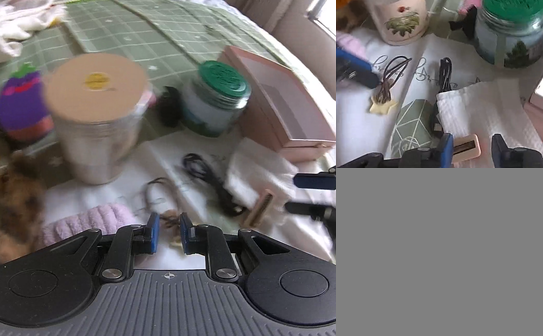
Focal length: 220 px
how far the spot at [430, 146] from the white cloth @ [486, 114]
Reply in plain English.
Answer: Approximately 0.063 meters.
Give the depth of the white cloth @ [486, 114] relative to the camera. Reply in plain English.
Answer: Its depth is about 0.206 meters.
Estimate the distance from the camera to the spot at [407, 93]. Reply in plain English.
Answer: Looks like 0.252 meters.
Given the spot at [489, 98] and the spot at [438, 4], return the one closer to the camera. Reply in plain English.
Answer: The spot at [489, 98] is nearer.
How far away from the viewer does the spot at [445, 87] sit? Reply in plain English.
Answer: 0.243 meters.
